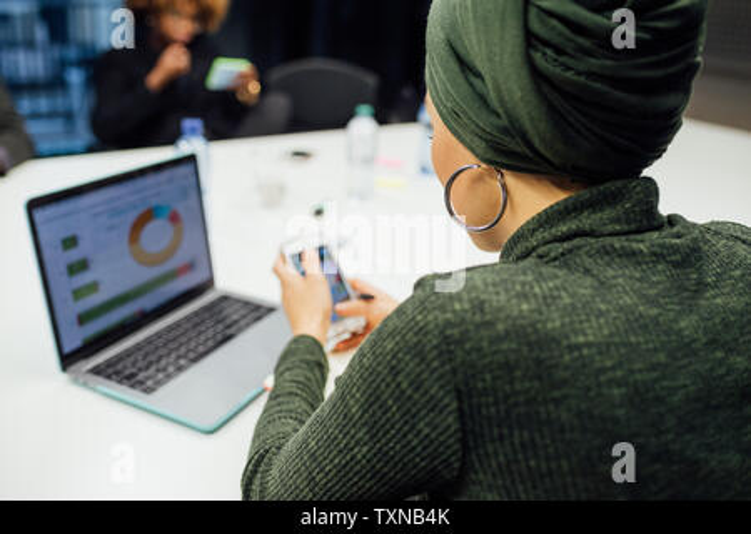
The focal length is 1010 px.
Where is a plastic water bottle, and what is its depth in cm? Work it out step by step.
Location: (362, 151)
Edge pixels: (361, 199), (362, 104)
Size in pixels = sqrt((362 - 361)^2 + (199 - 104)^2) = 95 px
Actual size ≈ 17.5 cm
Distance = focal length * actual size / size in pixels = 1010 * 17.5 / 95 = 186.1 cm
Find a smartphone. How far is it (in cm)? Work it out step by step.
Location: (334, 286)
Edge pixels: (304, 242), (352, 332)
Size in pixels = sqrt((352 - 304)^2 + (332 - 242)^2) = 102 px
Actual size ≈ 12.7 cm
Distance = focal length * actual size / size in pixels = 1010 * 12.7 / 102 = 125.8 cm
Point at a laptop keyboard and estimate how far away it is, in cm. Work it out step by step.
Location: (181, 344)
Edge pixels: (107, 379), (266, 306)
Size in pixels = sqrt((266 - 107)^2 + (379 - 306)^2) = 175 px
Actual size ≈ 21.0 cm
Distance = focal length * actual size / size in pixels = 1010 * 21.0 / 175 = 121.2 cm
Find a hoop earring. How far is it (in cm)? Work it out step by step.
Location: (458, 217)
Edge pixels: (449, 181), (499, 217)
Size in pixels = sqrt((499 - 449)^2 + (217 - 181)^2) = 62 px
Actual size ≈ 5.5 cm
Distance = focal length * actual size / size in pixels = 1010 * 5.5 / 62 = 89.6 cm
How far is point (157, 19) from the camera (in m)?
2.111
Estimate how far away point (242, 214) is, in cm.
166.0
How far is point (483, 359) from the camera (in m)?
0.797
